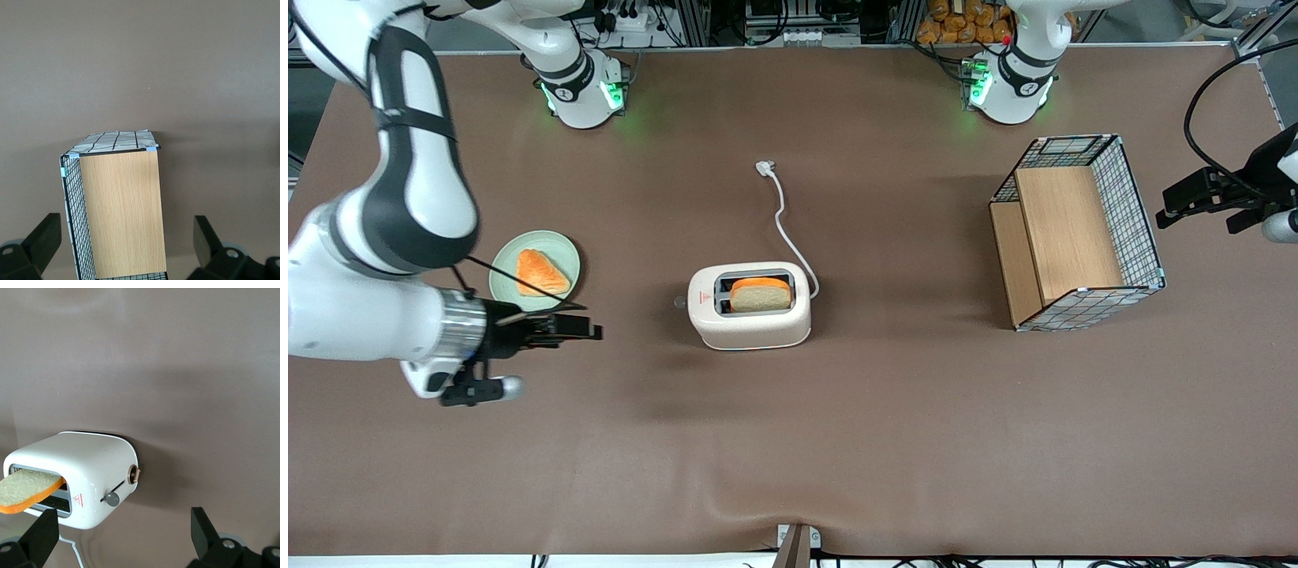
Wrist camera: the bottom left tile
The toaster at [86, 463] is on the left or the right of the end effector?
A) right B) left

B)

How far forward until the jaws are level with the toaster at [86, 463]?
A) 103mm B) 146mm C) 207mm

C)

